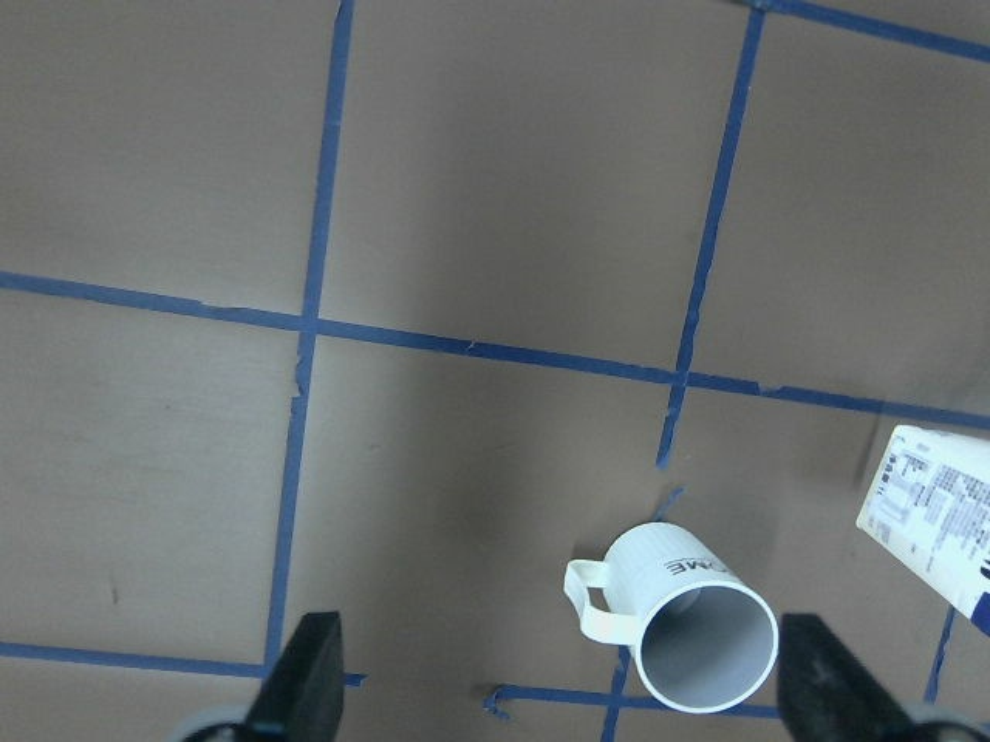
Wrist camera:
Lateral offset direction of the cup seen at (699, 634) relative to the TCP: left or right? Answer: Right.
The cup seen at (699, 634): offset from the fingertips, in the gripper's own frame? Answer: Right: 4.5 inches, down: 5.7 inches, forward: 11.4 inches.
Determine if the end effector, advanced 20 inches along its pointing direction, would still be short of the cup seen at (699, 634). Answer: No.
